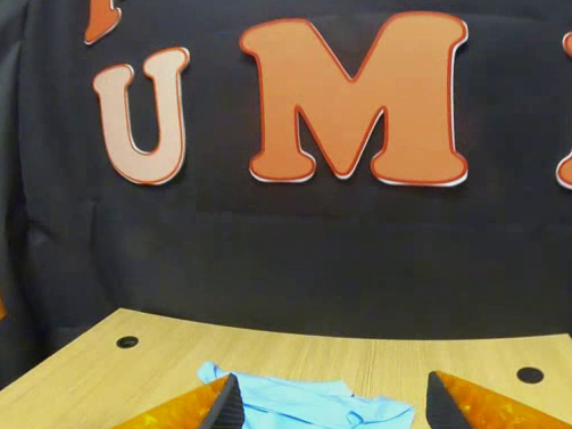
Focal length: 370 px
Q: how far away is the spot at pixel (412, 213) from the camera in this shot
Give it in centimetres. Reply in plain English.
A: Looks like 57.4 cm.
Q: Can you measure the spot at pixel (68, 345) to the spot at pixel (498, 219)? Give it in centimetres. Reply in plain English.
A: It comes to 93.6 cm.
Q: please estimate depth for the spot at pixel (329, 76)
Give it in centimetres. Reply in plain English.
A: That's 53.0 cm.
Q: Depth of the spot at pixel (220, 142) from the viewer? Give it in centimetres. Reply in plain English.
A: About 63.8 cm.
Q: Find the depth of the spot at pixel (498, 219). Give it in centimetres. Reply in plain English.
A: 53.0 cm, roughly.
Q: distance camera the spot at pixel (68, 345)
Give it in centimetres. Reply in plain English.
A: Depth: 68.6 cm.
Q: please estimate depth for the spot at pixel (266, 75)
Give it in centimetres. Reply in plain English.
A: Close to 55.9 cm.
